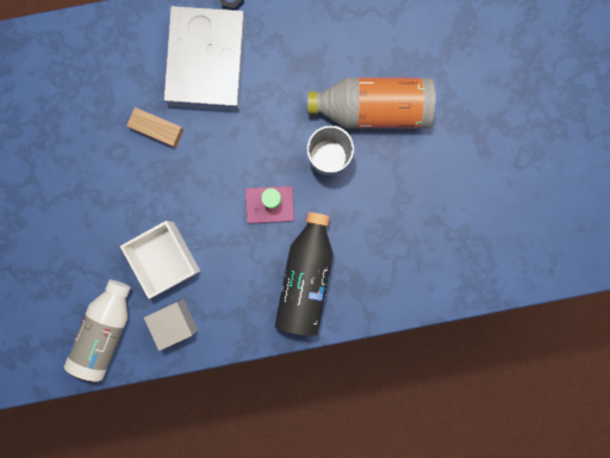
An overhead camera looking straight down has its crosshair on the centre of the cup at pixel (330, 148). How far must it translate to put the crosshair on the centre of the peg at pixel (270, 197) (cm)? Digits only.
9.7
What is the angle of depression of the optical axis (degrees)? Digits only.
89
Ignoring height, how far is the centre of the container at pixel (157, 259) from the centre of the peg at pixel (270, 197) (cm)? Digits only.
17.2
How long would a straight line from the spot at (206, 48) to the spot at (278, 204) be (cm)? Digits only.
23.1
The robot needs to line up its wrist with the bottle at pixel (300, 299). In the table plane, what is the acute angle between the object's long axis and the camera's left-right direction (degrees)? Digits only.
79
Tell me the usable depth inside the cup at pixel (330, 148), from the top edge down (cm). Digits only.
8.4
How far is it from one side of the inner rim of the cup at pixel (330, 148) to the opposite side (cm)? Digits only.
5.5
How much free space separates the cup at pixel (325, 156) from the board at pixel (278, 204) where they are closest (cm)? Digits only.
3.9
